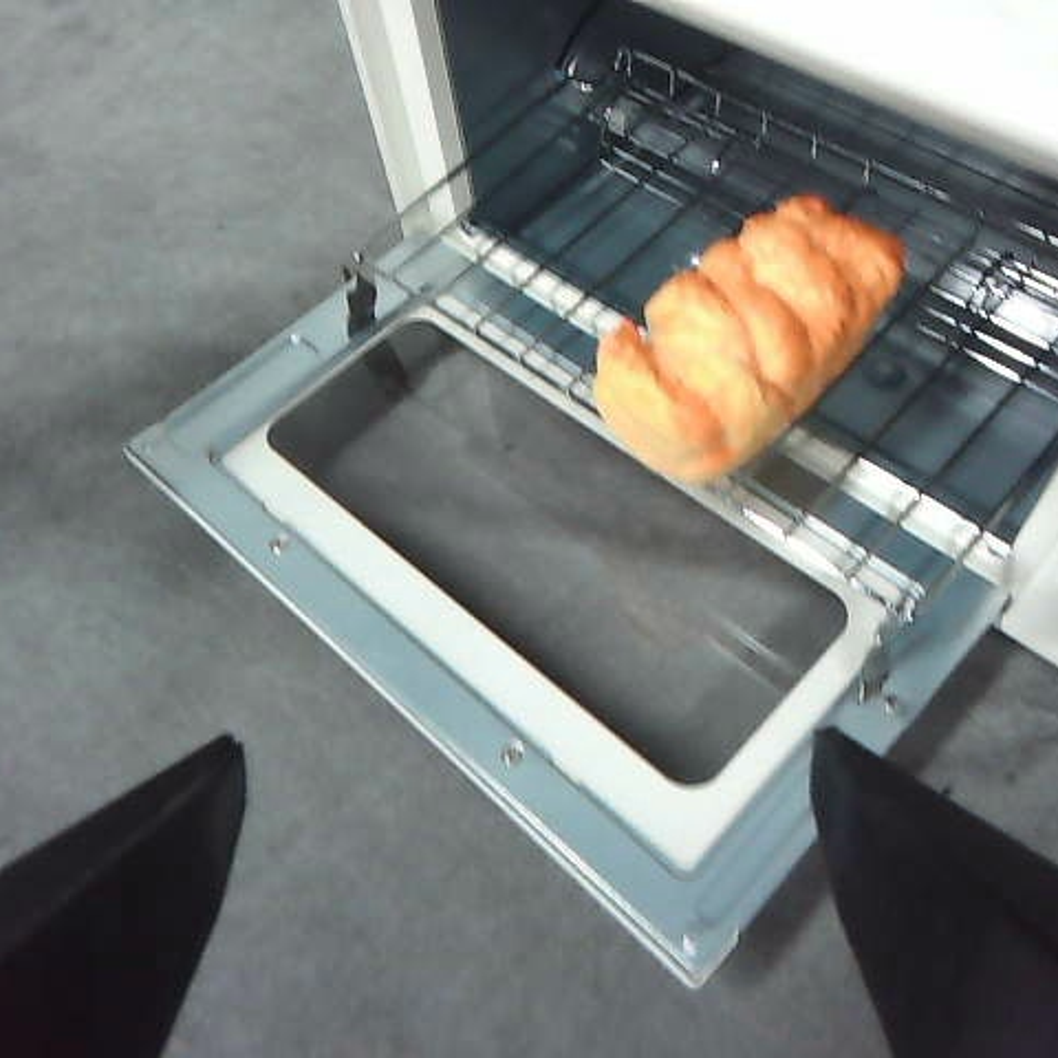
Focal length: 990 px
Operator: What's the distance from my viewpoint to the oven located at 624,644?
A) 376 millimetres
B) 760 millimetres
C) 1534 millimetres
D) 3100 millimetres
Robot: A)
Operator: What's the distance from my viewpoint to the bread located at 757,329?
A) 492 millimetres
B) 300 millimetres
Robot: B)
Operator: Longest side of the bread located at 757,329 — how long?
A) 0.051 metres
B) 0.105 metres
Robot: B)
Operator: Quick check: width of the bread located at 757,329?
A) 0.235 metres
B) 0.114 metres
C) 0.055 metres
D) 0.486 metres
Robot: C)
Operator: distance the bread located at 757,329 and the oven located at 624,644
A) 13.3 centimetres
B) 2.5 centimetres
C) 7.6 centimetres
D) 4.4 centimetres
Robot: A)
